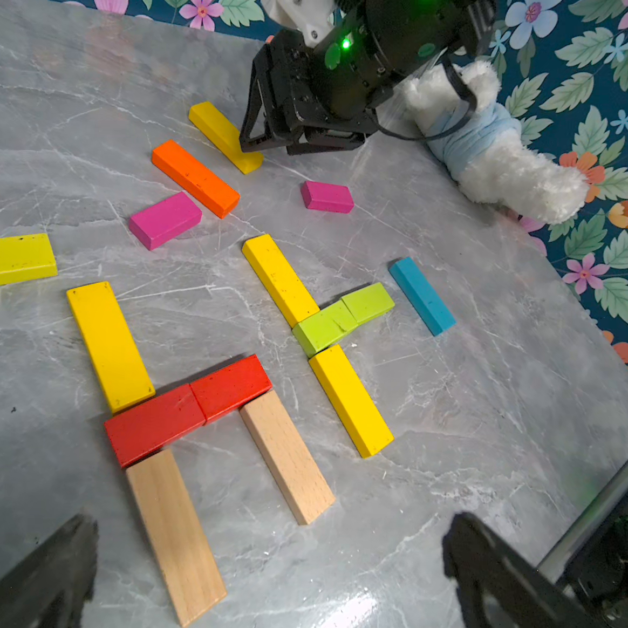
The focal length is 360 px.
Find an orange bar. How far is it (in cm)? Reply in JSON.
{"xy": [170, 158], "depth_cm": 35.7}
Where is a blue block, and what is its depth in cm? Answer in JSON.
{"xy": [411, 279], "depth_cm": 41.3}
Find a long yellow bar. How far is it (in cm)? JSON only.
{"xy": [274, 271], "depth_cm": 34.3}
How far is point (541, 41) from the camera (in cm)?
58.5
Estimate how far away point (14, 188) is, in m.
0.296
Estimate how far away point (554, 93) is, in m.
0.585
